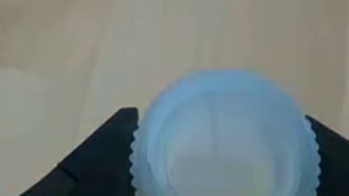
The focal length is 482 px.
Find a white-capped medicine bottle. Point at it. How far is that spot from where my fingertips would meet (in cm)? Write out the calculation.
Where the fingertips would meet: pixel (222, 137), depth ≈ 11.0 cm
White-capped medicine bottle: pixel (228, 164), depth ≈ 7.9 cm
Forward = object depth − fingertip depth = 7.9 − 11.0 = -3.1 cm
Right of the fingertips ≈ -0.2 cm
Down from the fingertips ≈ -0.1 cm
Total distance = √(forward² + right² + down²) = √((-3.1)² + (-0.2)² + (-0.1)²) = 3.1 cm
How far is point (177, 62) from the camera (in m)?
0.184
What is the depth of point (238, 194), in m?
0.078
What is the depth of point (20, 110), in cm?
18.2
